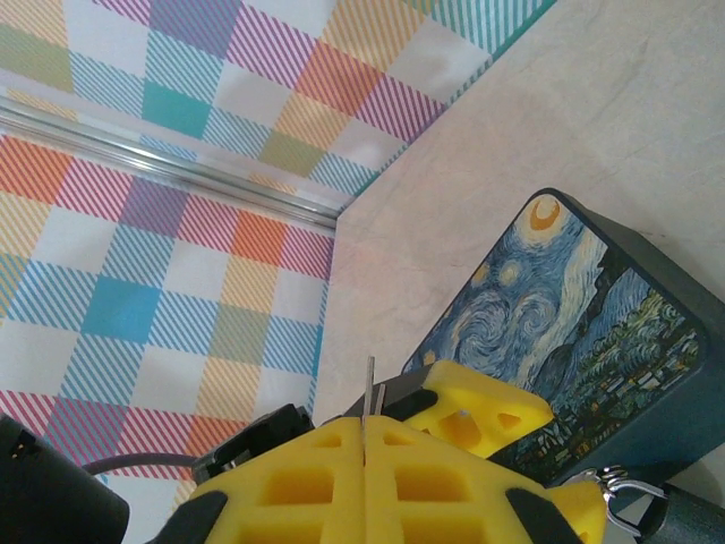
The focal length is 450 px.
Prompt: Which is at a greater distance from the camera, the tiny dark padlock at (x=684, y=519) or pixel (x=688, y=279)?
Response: pixel (x=688, y=279)

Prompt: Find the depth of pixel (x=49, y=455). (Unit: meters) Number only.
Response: 0.152

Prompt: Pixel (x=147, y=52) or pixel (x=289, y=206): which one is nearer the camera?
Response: pixel (x=147, y=52)

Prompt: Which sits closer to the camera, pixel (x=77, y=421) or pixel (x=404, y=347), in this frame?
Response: pixel (x=404, y=347)

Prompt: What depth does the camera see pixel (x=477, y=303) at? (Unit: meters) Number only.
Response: 0.273

